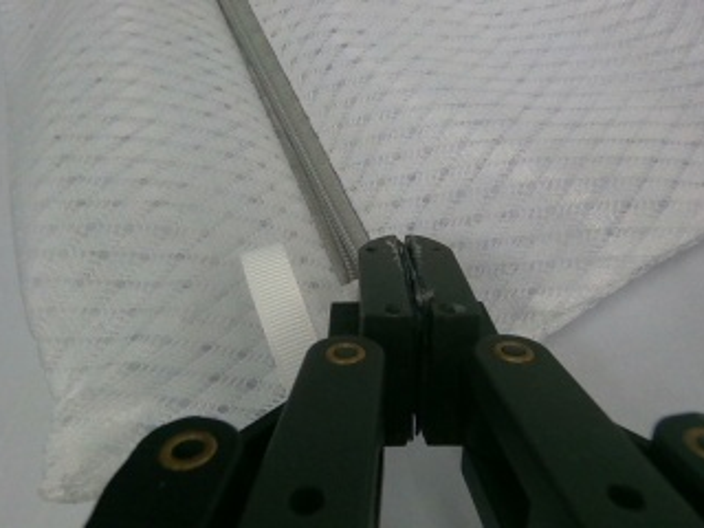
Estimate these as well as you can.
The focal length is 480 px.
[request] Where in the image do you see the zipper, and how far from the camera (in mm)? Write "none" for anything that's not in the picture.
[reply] x=293, y=133, 134 mm
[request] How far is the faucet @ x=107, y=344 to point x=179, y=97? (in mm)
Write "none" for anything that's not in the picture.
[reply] none
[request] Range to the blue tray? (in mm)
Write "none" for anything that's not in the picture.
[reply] none
